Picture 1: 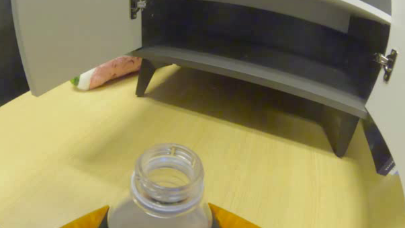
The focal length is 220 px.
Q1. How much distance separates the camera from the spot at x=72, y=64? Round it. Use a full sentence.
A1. Looking through the camera, the spot at x=72, y=64 is about 25 centimetres away.

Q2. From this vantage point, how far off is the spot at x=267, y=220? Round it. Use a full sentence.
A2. Looking through the camera, the spot at x=267, y=220 is about 27 centimetres away.

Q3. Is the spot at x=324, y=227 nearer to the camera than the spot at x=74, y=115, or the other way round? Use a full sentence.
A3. Depth-wise, of the spot at x=74, y=115 and the spot at x=324, y=227, the nearer is the spot at x=324, y=227.

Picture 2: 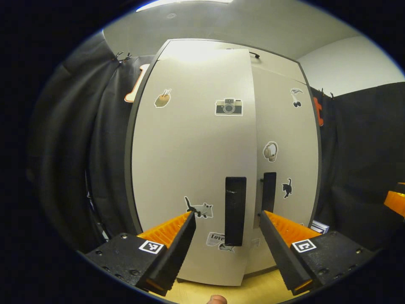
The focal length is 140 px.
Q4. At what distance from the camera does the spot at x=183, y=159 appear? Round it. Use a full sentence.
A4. Measured from the camera, the spot at x=183, y=159 is 22 centimetres away.

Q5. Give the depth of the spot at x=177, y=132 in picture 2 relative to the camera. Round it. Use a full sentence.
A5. The depth of the spot at x=177, y=132 in picture 2 is 23 centimetres.

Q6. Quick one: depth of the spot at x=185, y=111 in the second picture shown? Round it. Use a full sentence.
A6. From the lens, the spot at x=185, y=111 in the second picture shown is about 23 centimetres away.

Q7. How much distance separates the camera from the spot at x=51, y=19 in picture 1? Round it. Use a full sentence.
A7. The range from the camera to the spot at x=51, y=19 in picture 1 is 19 centimetres.

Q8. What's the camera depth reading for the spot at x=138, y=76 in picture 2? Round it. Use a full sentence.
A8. The camera's distance to the spot at x=138, y=76 in picture 2 comes out to 59 centimetres.

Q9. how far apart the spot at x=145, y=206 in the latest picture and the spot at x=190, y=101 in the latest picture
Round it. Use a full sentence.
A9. The estimated distance from the spot at x=190, y=101 in the latest picture to the spot at x=145, y=206 in the latest picture is 25 centimetres.

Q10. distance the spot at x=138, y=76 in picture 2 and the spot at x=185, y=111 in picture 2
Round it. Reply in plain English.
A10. Straight-line distance, the spot at x=138, y=76 in picture 2 to the spot at x=185, y=111 in picture 2: 64 centimetres.

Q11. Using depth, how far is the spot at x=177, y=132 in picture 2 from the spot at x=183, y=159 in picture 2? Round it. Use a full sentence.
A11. Measured in 3D, the distance from the spot at x=177, y=132 in picture 2 to the spot at x=183, y=159 in picture 2 is 6 centimetres.

